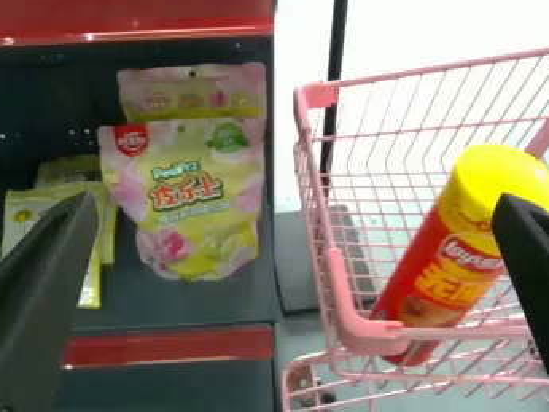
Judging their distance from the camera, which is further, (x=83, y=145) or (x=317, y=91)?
(x=83, y=145)

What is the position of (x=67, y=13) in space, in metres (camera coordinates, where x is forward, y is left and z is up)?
(0.286, 0.114, 0.105)

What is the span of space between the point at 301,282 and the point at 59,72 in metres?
0.740

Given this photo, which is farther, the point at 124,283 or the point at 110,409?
the point at 110,409

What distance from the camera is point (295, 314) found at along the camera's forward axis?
118.4 cm

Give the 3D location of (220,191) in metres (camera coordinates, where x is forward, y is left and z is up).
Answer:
(0.559, 0.058, 0.015)

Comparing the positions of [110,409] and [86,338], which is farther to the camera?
[110,409]

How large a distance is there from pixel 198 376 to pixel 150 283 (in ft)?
1.275

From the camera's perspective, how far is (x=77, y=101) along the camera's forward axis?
691 mm

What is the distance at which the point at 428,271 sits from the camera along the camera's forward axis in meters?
0.376

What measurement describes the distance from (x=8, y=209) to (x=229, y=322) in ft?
1.082

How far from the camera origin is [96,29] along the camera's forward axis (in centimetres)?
29.1

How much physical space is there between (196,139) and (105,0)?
266 millimetres

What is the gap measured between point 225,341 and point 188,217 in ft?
0.501

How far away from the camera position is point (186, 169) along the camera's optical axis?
545 millimetres

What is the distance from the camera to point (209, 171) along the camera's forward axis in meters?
0.547

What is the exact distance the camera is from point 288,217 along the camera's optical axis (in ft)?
4.424

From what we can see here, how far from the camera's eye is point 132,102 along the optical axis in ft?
1.975

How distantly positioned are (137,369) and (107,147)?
22.23 inches

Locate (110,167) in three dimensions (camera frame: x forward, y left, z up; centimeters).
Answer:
(54.2, 17.2, 4.0)

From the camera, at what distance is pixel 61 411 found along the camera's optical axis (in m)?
0.905
